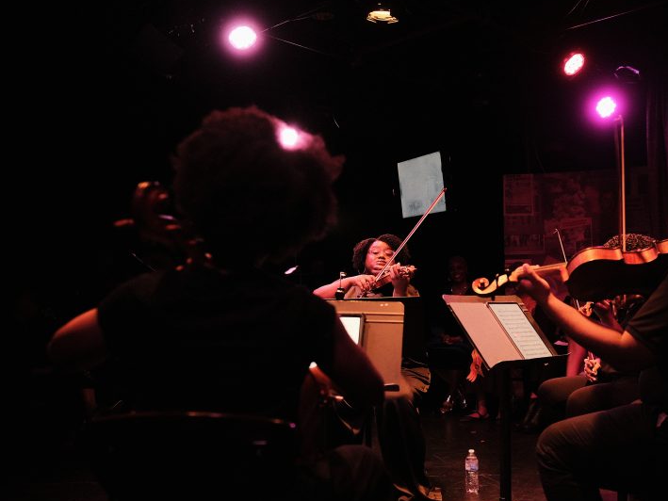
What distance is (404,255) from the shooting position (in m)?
5.17

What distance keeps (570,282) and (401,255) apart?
8.71 ft

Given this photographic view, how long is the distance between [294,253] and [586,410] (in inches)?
75.4

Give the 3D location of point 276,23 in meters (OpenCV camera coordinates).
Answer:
(-0.55, -2.19, 6.84)

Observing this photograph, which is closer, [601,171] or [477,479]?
[477,479]

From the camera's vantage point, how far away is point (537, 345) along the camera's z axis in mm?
3089

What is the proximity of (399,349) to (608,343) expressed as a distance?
4.57ft

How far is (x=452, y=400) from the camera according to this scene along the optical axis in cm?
738

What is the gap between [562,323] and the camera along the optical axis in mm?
2276

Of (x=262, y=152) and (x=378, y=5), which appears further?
(x=378, y=5)

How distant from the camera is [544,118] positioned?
320 inches

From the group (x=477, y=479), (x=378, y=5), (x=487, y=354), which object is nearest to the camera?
(x=487, y=354)

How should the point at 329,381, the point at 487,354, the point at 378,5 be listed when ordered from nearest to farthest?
1. the point at 329,381
2. the point at 487,354
3. the point at 378,5

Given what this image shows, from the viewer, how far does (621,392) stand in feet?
10.00

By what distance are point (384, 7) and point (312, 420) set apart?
17.6ft

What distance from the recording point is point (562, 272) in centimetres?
256

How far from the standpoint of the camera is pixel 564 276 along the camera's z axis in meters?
2.53

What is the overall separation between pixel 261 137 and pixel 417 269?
25.9 feet

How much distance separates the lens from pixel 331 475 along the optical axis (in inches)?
62.6

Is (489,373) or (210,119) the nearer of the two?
(210,119)

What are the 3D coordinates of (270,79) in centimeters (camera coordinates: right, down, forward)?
(-72, -195, 810)

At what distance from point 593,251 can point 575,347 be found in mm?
1865

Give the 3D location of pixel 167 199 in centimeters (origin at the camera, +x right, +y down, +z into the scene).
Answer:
(-41, -13, 176)
